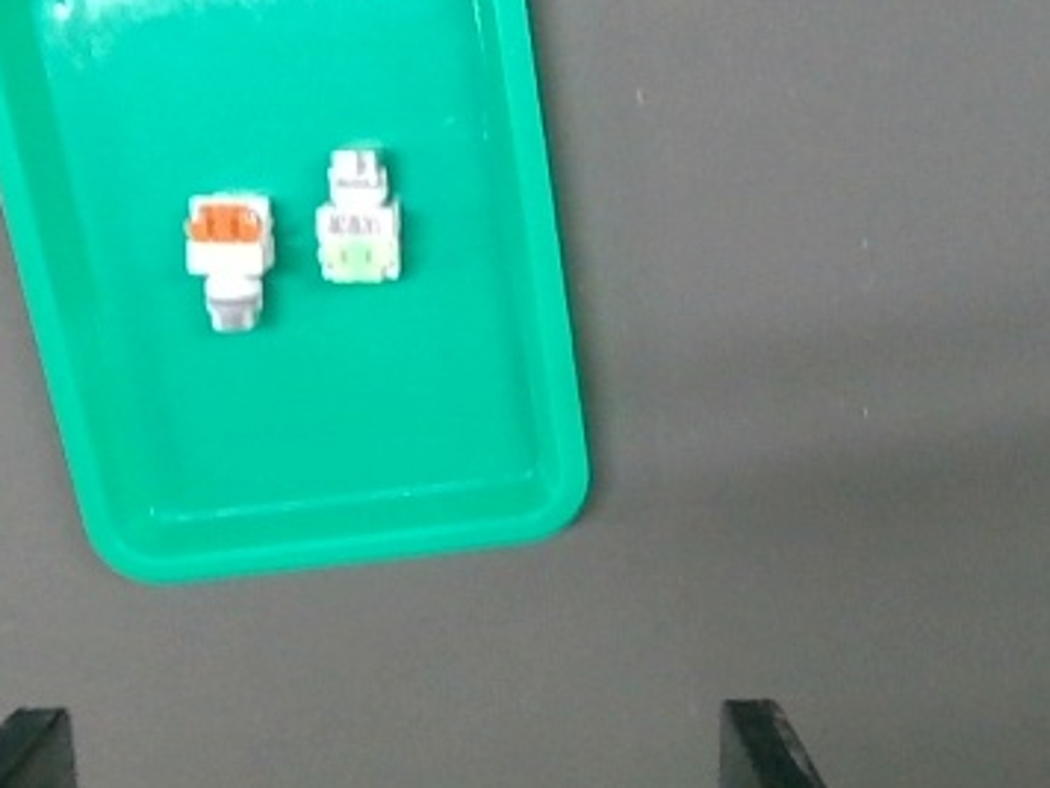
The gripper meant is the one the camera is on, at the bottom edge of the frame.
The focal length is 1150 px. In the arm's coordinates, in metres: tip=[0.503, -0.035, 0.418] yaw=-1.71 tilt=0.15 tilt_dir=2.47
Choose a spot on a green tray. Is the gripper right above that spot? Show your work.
Green tray: pixel (411, 16)
Going straight down, the gripper lands at: (518, 297)
Offset right in the image ≈ -0.050 m
Offset up in the image ≈ 0.134 m
Image right, in the arm's axes = (cos(yaw), sin(yaw)) = (cos(-1.71), sin(-1.71)) = (-0.139, -0.990)
Image up, in the arm's axes = (-sin(yaw), cos(yaw)) = (0.990, -0.139)
Move = offset right × image right + offset up × image up = -0.050 × (-0.139, -0.990) + 0.134 × (0.990, -0.139) = (0.140, 0.031) m
Goal = tip + move = (0.503, -0.035) + (0.140, 0.031) = (0.643, -0.004) m
Length of the move = √(0.140² + 0.031²) = 0.143 m
Lined up (within 0.02 m)? 0.143 ≥ 0.02, so no
